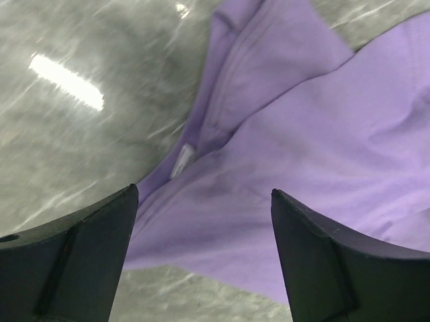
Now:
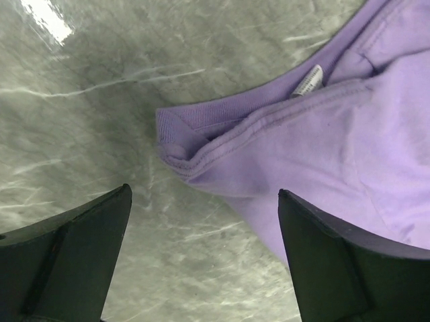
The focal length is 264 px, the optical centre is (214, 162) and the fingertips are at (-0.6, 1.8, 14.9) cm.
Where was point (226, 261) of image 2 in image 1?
[208, 299]
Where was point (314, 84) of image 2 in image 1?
[184, 163]
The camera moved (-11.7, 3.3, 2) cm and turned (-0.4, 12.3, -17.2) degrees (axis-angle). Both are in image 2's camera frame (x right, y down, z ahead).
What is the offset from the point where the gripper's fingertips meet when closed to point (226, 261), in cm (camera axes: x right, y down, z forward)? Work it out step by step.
In image 1: (208, 299)
Lens distortion: small
Without the rotation = (208, 299) rotated by (0.4, -12.3, 17.2) degrees = (109, 286)
Shift in x = 109 - 226 = -117 px
Pixels from centre = 109 - 214 = -105 px
Depth = (focal length * move right - pixels from centre * move ahead) / shift = (264 * (-11.7) - (-105) * 2) / (-117) = (-3088.8 - (-210)) / (-117) = -2878.8 / (-117) = 24.6 cm
Right of the camera = (x - centre x) * depth / focal length = (226 - 214) * 24.6 / 264 = 1.1 cm
Down from the camera = (y - centre y) * depth / focal length = (261 - 162) * 24.6 / 264 = 9.2 cm
Offset = (right, down, depth) - fingertips = (1.1, 9.2, 24.6) - (-0.6, 1.8, 14.9) = (1.7, 7.4, 9.7) cm
Would closing now pinch that exact spot? no
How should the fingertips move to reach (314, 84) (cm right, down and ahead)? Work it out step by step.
In image 1: (184, 163)
Lens distortion: small
Without the rotation = (184, 163) rotated by (0.4, -12.3, 17.2) degrees = (127, 143)
Shift in x = 127 - 314 = -187 px
Pixels from centre = 127 - 214 = -87 px
Depth = (focal length * move right - pixels from centre * move ahead) / shift = (264 * (-11.7) - (-87) * 2) / (-187) = (-3088.8 - (-174)) / (-187) = -2914.8 / (-187) = 15.6 cm
Right of the camera = (x - centre x) * depth / focal length = (314 - 214) * 15.6 / 264 = 5.9 cm
Down from the camera = (y - centre y) * depth / focal length = (84 - 162) * 15.6 / 264 = -4.6 cm
Offset = (right, down, depth) - fingertips = (5.9, -4.6, 15.6) - (-0.6, 1.8, 14.9) = (6.5, -6.4, 0.7) cm
Would closing now pinch that exact spot? no
